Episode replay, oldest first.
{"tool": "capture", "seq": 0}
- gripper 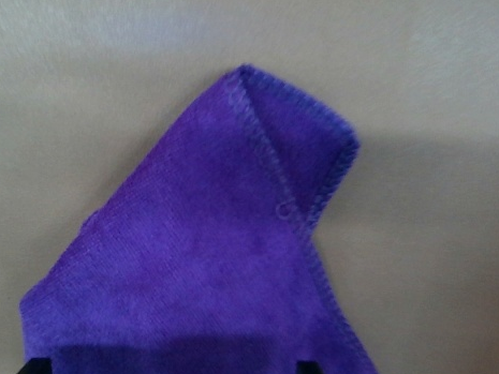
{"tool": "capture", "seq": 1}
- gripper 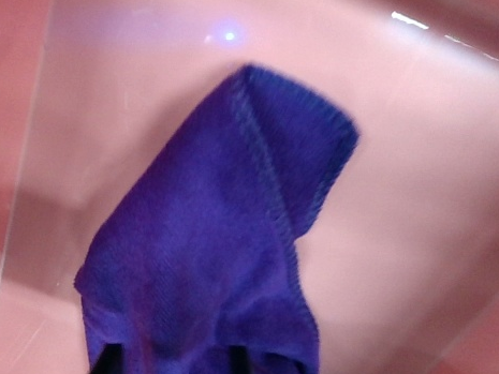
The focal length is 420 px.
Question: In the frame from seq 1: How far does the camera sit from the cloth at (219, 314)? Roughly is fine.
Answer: approximately 7 in

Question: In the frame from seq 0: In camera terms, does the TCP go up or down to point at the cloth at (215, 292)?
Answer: up

